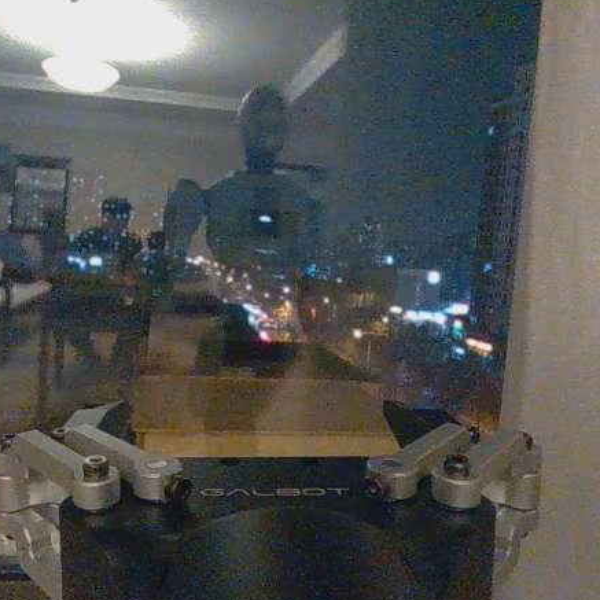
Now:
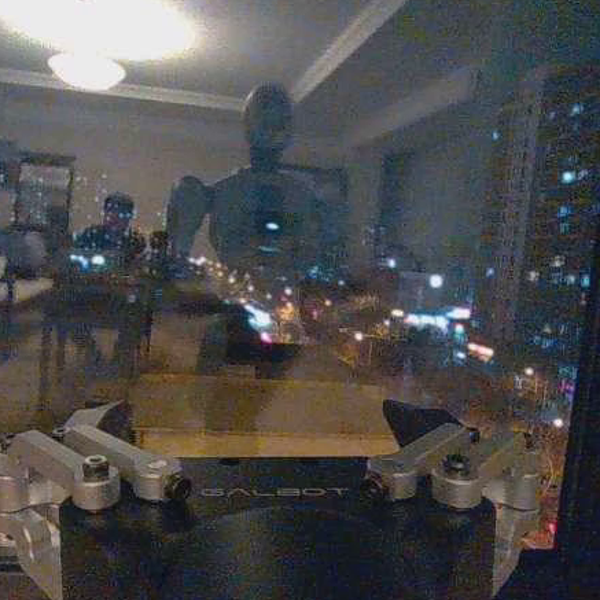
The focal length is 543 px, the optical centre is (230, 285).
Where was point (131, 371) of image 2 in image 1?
[130, 372]
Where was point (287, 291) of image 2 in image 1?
[285, 290]
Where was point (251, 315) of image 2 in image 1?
[250, 314]
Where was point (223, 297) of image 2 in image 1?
[221, 296]
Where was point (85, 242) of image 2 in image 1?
[83, 244]
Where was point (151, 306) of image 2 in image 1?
[149, 307]
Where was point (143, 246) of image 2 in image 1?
[140, 247]
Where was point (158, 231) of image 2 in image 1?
[155, 231]
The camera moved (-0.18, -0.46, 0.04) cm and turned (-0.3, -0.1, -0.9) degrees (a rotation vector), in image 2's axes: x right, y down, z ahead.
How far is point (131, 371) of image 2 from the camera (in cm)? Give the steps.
Match in image 1: (130, 372)
Lens distortion: small
With the camera's turn undone = (130, 372) rotated by (0.3, 0.1, 0.9) degrees = (130, 367)
Parallax in y = 367 - 371 = -4 px, too small to triangulate
Estimated depth ~ 70.4 cm
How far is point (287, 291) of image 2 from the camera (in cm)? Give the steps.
Match in image 1: (285, 290)
Lens distortion: small
With the camera's turn undone = (285, 290) rotated by (0.3, 0.1, 0.9) degrees = (286, 288)
Parallax in y = 288 - 291 = -3 px, too small to triangulate
Estimated depth ~ 71.3 cm
